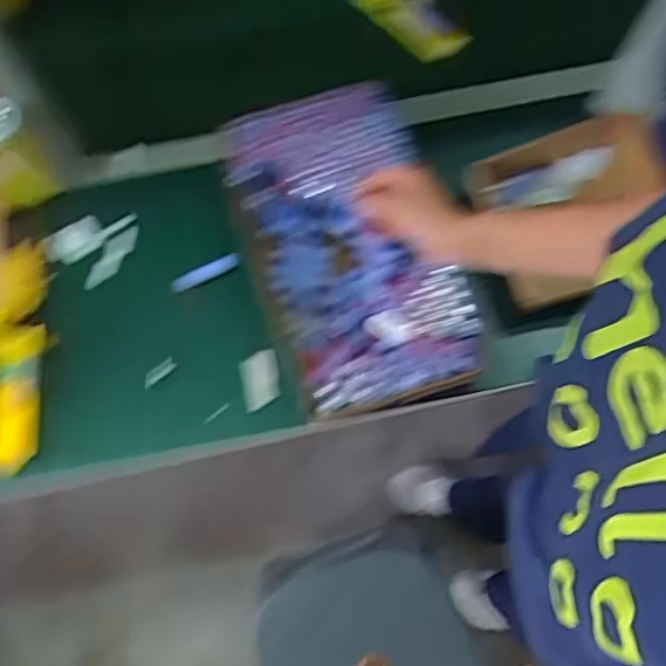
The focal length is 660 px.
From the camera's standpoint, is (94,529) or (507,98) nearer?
(507,98)

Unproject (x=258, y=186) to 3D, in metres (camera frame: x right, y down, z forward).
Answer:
(-0.096, -0.187, 0.838)

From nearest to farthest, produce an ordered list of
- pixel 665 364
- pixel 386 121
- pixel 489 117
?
pixel 665 364, pixel 386 121, pixel 489 117

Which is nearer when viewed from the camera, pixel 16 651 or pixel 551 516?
pixel 551 516

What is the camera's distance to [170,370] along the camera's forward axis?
2.717ft

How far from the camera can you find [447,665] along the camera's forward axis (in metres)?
0.951

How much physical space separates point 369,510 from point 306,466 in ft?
0.602

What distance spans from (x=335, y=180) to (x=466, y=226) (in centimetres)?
29.2

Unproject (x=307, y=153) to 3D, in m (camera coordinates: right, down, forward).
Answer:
(-0.034, -0.235, 0.860)

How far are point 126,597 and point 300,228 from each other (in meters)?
1.074

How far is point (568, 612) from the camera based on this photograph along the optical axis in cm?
44.1

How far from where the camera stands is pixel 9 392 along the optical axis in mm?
786

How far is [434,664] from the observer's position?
950 mm

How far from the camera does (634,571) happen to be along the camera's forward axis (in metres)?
0.351

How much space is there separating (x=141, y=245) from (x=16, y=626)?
102.9 centimetres

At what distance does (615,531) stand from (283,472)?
4.100 ft

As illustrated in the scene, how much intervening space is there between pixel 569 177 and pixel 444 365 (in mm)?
367

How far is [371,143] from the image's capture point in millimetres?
880

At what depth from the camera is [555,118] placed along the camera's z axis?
3.353 ft

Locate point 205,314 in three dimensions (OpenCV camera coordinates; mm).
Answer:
(-172, -25, 881)

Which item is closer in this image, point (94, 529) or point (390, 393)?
point (390, 393)

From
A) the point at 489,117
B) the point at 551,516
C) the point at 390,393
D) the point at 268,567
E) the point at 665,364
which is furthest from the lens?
the point at 268,567

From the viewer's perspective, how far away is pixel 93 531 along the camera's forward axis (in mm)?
1452
